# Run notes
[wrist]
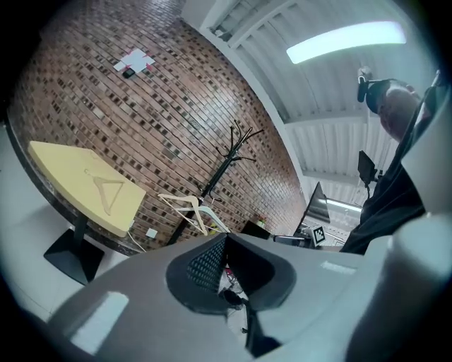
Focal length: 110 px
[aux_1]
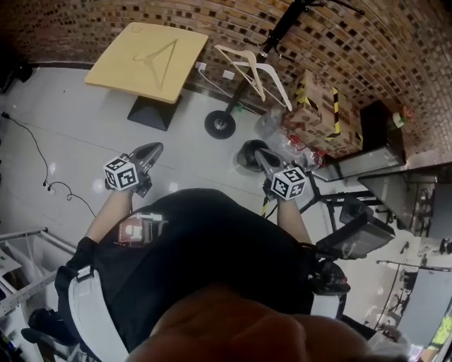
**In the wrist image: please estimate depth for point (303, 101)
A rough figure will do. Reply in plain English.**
It's roughly 1.2 meters from the lens.

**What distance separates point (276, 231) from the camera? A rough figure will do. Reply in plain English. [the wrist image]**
It's 2.2 meters away.

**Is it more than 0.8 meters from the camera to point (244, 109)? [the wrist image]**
Yes.

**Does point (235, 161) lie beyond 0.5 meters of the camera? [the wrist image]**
Yes.

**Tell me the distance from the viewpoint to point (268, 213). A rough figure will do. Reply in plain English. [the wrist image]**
It's roughly 1.8 meters from the lens.

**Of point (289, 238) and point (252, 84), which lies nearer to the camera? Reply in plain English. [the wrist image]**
That would be point (289, 238).

